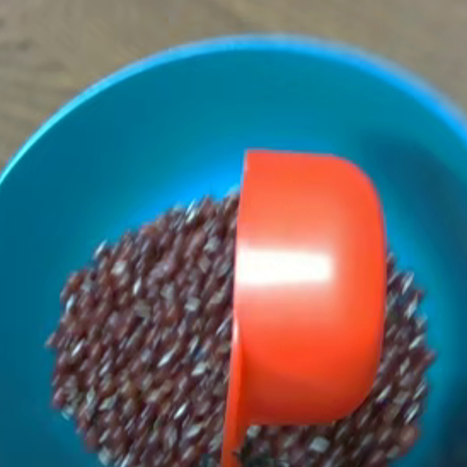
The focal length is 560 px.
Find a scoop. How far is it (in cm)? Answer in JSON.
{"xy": [309, 294], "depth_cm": 10.1}
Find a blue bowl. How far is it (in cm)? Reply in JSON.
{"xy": [142, 144], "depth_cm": 20.3}
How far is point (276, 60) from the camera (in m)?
0.179
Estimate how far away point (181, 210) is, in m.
0.225
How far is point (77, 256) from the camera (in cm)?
21.1
